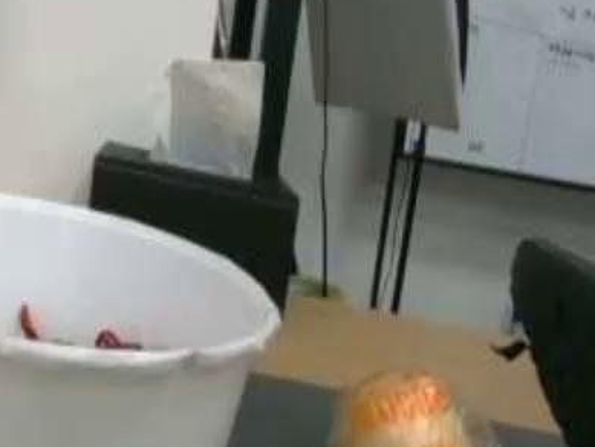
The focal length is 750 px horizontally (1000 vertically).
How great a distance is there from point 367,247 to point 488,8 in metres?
0.808

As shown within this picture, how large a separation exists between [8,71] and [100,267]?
40.9cm

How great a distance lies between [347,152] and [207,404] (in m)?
2.775

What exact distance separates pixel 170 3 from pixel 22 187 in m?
0.225

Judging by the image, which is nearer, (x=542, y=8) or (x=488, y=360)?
(x=488, y=360)

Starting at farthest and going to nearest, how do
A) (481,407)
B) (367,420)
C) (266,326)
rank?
(481,407), (367,420), (266,326)

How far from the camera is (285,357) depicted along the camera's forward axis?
642 mm

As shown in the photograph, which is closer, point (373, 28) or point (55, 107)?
point (55, 107)

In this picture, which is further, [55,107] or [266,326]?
[55,107]

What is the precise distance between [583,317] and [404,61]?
1886 mm

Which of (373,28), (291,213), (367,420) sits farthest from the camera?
(373,28)

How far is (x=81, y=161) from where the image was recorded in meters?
0.805

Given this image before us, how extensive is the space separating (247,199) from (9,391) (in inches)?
18.46

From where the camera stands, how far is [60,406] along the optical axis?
10.32 inches

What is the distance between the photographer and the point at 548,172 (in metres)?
3.048

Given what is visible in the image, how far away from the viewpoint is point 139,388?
274mm

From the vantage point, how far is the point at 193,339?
1.388 ft

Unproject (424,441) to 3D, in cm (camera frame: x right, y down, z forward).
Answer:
(6.8, 8.9, 42.0)

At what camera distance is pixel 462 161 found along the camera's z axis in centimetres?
299.2

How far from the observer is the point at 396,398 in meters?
0.431

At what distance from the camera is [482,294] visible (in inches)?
126.85

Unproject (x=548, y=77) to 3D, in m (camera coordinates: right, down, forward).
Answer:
(0.923, -0.410, 3.011)

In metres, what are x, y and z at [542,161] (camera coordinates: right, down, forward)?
(0.914, -0.175, 3.042)
